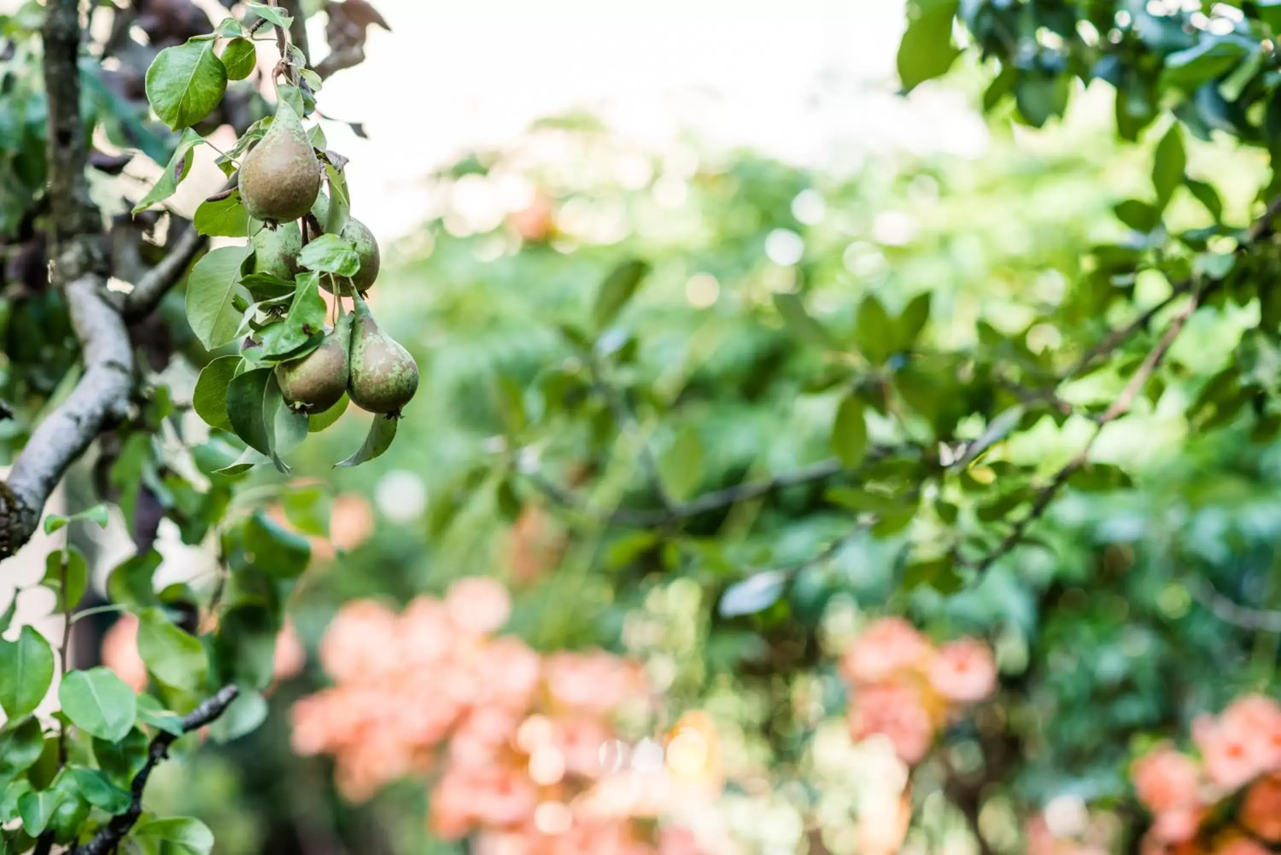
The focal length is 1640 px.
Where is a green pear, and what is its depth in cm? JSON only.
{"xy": [281, 171], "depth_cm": 101.4}
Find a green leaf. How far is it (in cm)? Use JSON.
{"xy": [215, 296], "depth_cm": 111.8}
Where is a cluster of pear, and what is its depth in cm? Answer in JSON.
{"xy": [278, 256], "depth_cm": 107.1}
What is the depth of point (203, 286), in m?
1.114
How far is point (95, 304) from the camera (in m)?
1.468
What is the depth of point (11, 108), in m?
1.651
